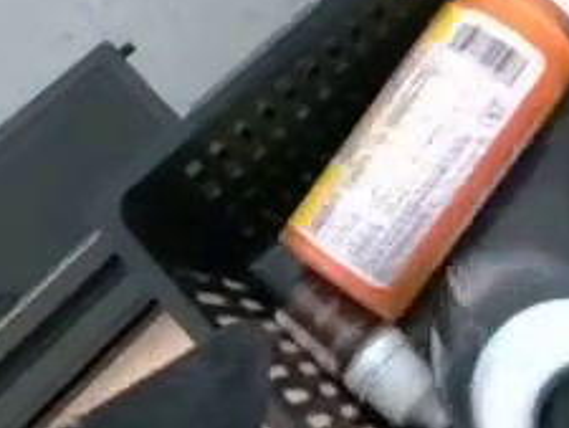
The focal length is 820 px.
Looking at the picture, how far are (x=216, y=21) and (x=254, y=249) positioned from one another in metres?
1.027

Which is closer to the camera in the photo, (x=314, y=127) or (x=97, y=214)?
(x=97, y=214)

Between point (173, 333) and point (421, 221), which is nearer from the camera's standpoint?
point (421, 221)

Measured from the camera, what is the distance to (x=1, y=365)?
0.664 ft

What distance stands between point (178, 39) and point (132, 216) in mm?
1058

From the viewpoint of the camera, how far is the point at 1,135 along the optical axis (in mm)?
645

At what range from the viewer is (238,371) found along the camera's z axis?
3.61 inches

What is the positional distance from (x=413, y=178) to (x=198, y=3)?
1.079 metres

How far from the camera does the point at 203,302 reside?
16.8cm

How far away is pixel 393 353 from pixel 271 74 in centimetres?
6.7

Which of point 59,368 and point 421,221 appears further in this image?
point 59,368

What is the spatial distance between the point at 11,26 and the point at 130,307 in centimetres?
114.1

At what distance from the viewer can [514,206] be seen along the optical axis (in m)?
0.207

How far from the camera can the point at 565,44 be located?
0.176 metres

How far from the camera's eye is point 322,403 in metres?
0.171

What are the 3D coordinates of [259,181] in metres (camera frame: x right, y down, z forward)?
(-0.005, -0.008, 0.194)

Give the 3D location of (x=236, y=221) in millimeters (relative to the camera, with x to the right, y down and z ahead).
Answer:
(-11, 2, 196)

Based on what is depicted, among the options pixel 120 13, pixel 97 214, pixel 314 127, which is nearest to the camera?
pixel 97 214

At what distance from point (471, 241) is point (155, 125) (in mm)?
449

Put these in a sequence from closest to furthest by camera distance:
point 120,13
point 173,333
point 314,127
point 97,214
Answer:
point 97,214 < point 314,127 < point 173,333 < point 120,13

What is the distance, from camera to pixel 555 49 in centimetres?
17.5

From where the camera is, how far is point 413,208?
0.174 m

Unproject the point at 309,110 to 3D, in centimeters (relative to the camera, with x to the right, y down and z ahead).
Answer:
(0.6, -2.4, 18.8)
